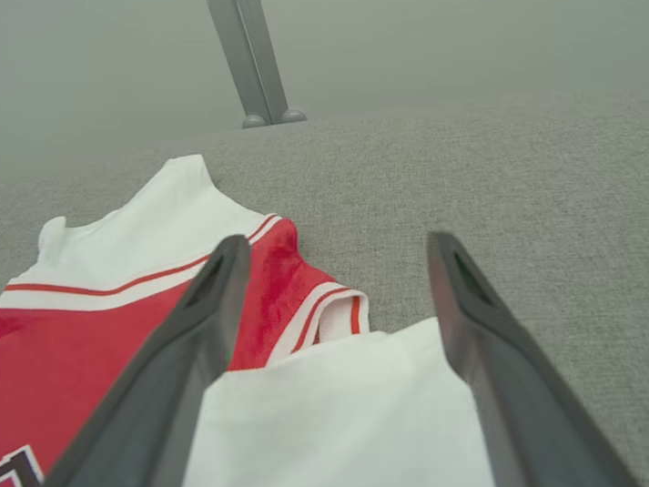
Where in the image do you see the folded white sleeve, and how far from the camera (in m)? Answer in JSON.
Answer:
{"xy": [339, 440], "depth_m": 0.165}

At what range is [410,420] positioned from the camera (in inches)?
6.46

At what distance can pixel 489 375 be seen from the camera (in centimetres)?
7.6

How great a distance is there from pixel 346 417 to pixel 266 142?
0.806ft

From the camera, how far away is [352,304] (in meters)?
0.208

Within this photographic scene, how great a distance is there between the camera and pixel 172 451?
0.070 meters

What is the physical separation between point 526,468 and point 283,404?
0.123 metres

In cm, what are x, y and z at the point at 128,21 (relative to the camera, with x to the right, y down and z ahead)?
(-28.2, -32.0, 61.7)

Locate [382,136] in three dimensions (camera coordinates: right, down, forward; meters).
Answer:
(0.044, -0.080, 0.332)

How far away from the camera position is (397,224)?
0.812 ft

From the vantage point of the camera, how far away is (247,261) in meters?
0.106

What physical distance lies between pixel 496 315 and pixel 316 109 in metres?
0.647

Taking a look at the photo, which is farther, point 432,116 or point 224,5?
point 224,5

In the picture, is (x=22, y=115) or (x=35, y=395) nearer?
(x=35, y=395)

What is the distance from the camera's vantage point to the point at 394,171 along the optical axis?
0.288 m

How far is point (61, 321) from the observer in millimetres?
230

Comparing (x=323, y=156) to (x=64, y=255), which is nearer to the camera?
(x=64, y=255)

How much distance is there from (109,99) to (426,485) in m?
0.752
